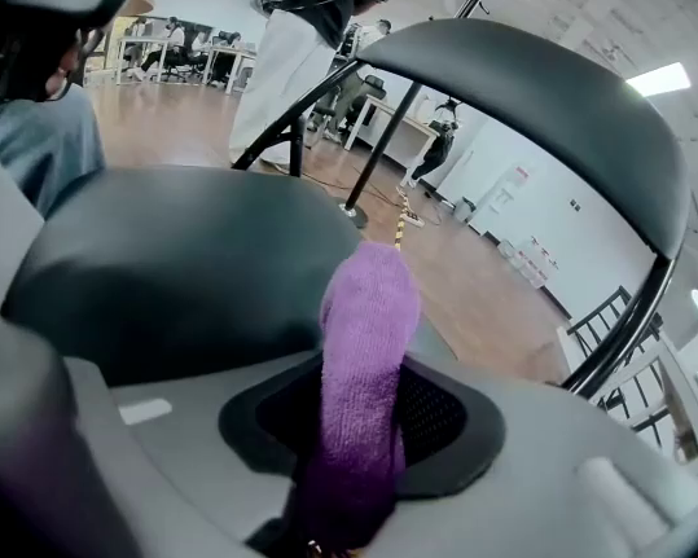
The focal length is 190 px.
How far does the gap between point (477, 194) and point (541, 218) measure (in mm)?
1066

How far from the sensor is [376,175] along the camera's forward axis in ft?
6.385

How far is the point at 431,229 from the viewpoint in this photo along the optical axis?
1603mm

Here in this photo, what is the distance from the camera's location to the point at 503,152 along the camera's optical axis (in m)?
1.808

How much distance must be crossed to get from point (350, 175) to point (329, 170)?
0.213 meters

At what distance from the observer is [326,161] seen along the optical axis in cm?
160.1

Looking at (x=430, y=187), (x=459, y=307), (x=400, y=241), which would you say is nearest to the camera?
(x=459, y=307)

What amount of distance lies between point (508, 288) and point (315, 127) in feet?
9.542

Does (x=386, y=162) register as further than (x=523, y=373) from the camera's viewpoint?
Yes

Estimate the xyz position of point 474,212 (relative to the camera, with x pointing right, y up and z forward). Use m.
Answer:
(1.787, 0.912, 2.348)

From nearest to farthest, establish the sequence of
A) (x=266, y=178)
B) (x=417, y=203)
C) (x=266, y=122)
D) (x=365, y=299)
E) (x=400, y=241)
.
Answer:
1. (x=365, y=299)
2. (x=266, y=178)
3. (x=266, y=122)
4. (x=400, y=241)
5. (x=417, y=203)

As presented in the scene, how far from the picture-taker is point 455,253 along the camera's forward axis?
1517 mm

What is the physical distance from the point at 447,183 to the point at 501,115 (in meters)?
2.865

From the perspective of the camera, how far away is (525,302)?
5.355 feet

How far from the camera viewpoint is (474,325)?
0.980 meters

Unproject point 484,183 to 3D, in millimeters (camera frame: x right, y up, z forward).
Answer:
(1890, 1303, 2141)

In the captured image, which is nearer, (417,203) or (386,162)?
(417,203)

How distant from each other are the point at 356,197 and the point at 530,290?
261.6 cm

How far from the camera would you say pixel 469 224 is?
245.9cm

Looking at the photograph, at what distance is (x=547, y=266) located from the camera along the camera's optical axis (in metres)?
2.184

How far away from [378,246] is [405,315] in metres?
0.038

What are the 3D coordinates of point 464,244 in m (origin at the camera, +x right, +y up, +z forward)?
(1.188, 0.342, 1.792)

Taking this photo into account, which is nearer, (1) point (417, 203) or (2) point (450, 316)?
(2) point (450, 316)
